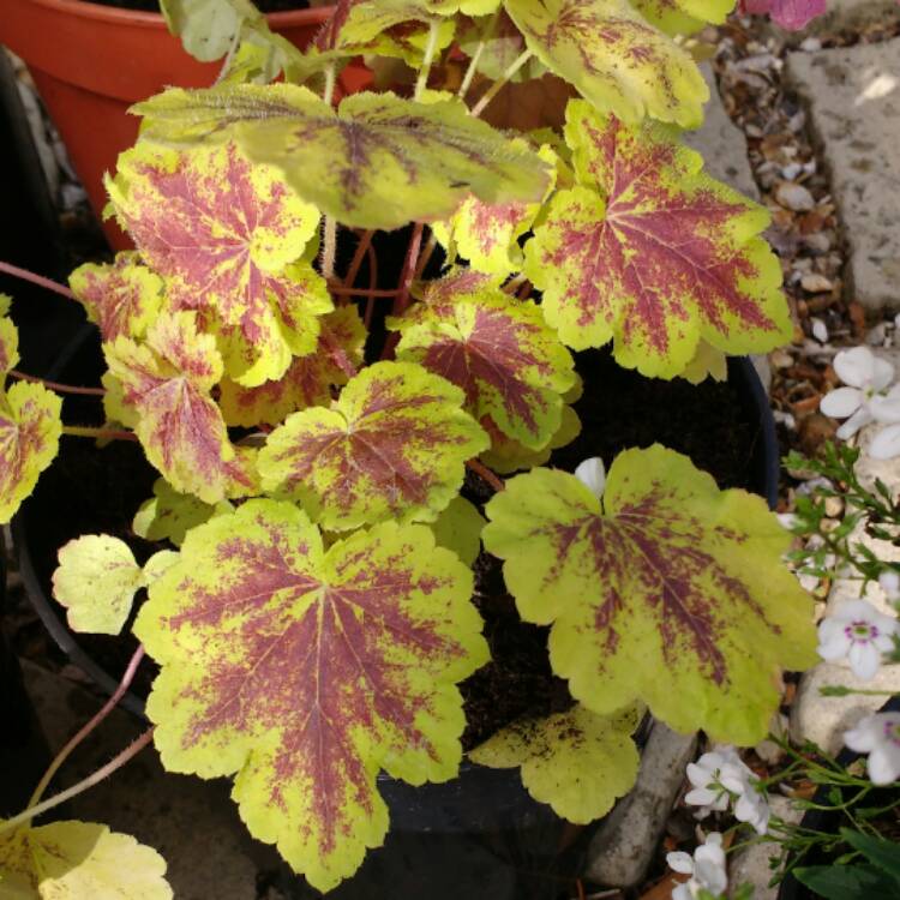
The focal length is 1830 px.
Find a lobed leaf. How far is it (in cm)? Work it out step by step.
Pixel: (311, 673)
Edges: (264, 501), (358, 864)
Size in pixels = √((358 − 264)² + (864 − 501)²) = 375 px
Actual size ≈ 8.9 cm
Depth = focal length × actual size ÷ size in pixels = 1830 × 8.9 ÷ 375 = 43.4 cm
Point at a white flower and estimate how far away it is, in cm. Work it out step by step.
Pixel: (725, 787)
Edges: (691, 762), (768, 822)
Size in pixels = √((768 − 691)² + (822 − 762)²) = 98 px
Actual size ≈ 2.4 cm
Depth = focal length × actual size ÷ size in pixels = 1830 × 2.4 ÷ 98 = 44.8 cm
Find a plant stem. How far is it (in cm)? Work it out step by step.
Pixel: (89, 726)
Edges: (28, 808), (143, 647)
Size in pixels = √((143 − 28)² + (808 − 647)²) = 198 px
Actual size ≈ 5.2 cm
Depth = focal length × actual size ÷ size in pixels = 1830 × 5.2 ÷ 198 = 48.1 cm
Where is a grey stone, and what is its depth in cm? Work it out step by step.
Pixel: (641, 811)
Edges: (606, 883), (679, 735)
Size in pixels = √((679 − 606)² + (883 − 735)²) = 165 px
Actual size ≈ 5.6 cm
Depth = focal length × actual size ÷ size in pixels = 1830 × 5.6 ÷ 165 = 62.1 cm
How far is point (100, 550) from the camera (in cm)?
49.1
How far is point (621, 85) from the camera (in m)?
0.446
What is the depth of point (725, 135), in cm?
82.2
